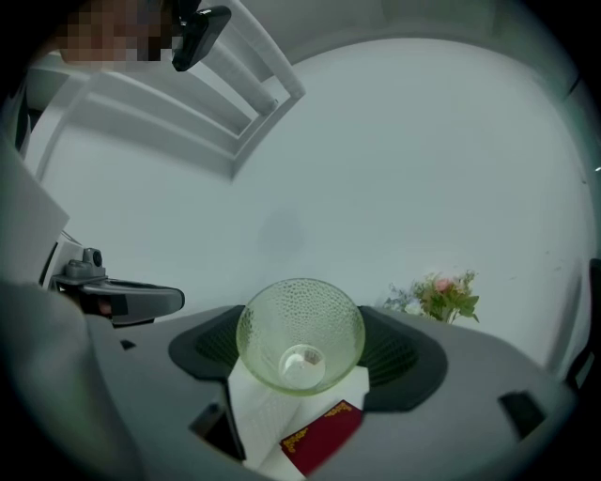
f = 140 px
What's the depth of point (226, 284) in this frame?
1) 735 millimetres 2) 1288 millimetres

1

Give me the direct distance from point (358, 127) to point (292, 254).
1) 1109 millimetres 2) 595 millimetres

2

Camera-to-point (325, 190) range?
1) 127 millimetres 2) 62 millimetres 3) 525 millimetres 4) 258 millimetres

3

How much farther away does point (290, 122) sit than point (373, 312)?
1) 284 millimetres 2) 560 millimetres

2

